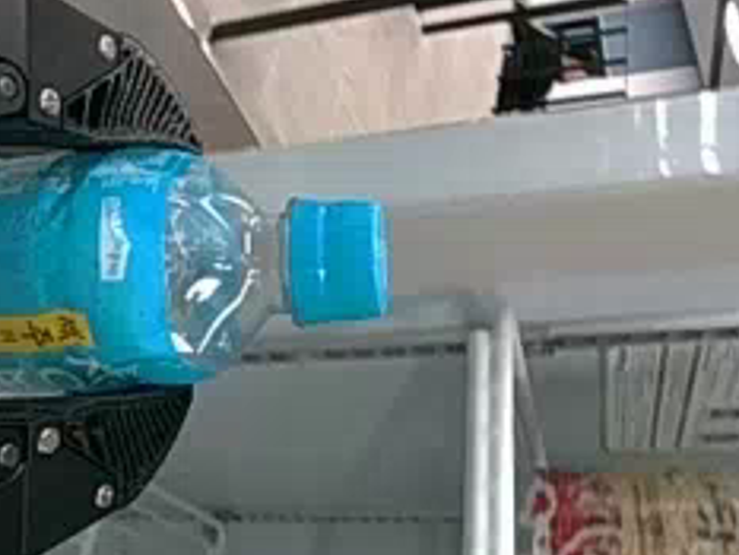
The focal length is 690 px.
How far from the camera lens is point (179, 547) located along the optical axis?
22.79 inches

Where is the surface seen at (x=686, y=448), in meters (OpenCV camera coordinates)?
(0.181, 0.098, 0.381)

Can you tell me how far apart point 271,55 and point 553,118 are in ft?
4.052

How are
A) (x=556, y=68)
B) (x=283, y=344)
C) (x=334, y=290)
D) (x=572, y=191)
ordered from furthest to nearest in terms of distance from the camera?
(x=556, y=68) → (x=283, y=344) → (x=572, y=191) → (x=334, y=290)

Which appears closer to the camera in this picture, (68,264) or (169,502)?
(68,264)

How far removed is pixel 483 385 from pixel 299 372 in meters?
0.130

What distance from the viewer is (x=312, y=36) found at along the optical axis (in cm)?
160.7

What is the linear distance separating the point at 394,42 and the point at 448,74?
1006mm

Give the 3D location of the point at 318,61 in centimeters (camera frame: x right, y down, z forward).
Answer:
(-11.6, -50.8, 162.2)

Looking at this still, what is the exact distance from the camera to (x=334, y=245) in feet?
0.551

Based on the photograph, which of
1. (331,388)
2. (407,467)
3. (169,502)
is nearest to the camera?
(331,388)

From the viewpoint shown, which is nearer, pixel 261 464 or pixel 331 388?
pixel 331 388

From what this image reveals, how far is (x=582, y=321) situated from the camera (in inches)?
10.99

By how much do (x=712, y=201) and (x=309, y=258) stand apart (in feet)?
0.440

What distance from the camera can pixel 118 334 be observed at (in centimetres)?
15.1

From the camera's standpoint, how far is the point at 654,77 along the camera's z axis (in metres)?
4.691

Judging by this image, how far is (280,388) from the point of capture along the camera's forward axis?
361 mm

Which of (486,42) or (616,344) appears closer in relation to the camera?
(616,344)

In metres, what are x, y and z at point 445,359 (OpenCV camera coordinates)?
(0.035, 0.038, 0.315)

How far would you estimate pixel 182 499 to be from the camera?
0.552 metres

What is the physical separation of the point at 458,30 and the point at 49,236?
3621mm

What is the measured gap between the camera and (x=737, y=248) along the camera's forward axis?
231 millimetres

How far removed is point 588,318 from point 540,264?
1.68 inches
